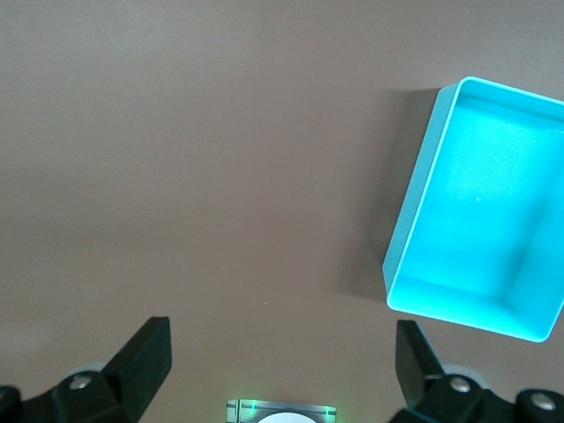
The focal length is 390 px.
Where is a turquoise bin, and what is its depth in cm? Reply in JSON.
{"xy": [519, 171], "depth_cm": 58.5}
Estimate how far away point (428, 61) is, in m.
0.550
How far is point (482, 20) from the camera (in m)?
0.538
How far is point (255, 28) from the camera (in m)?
0.539
